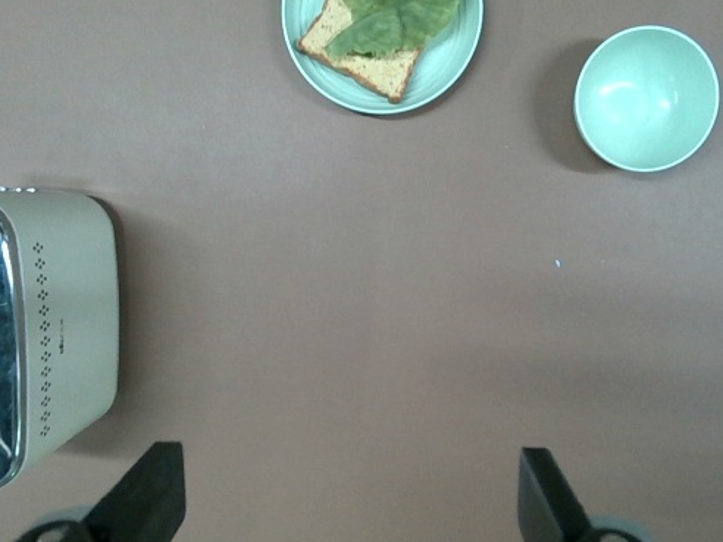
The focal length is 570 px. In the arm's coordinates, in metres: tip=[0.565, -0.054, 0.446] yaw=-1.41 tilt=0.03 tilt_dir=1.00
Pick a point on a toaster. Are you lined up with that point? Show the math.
Toaster: at (16, 271)
Where the gripper would land: (389, 293)
Offset right in the picture: about -0.294 m
Offset up in the picture: about 0.044 m
Picture right, in the arm's axes = (cos(yaw), sin(yaw)) = (cos(-1.41), sin(-1.41)) = (0.160, -0.987)
Picture up, in the arm's axes = (-sin(yaw), cos(yaw)) = (0.987, 0.160)
Move = offset right * picture right + offset up * picture up = -0.294 * (0.160, -0.987) + 0.044 * (0.987, 0.160) = (-0.004, 0.297) m
New position = tip + move = (0.565, -0.054) + (-0.004, 0.297) = (0.561, 0.243) m
Distance to move = sqrt((-0.004)^2 + 0.297^2) = 0.297 m
Lined up (within 0.02 m)? 0.297 >= 0.02, so no
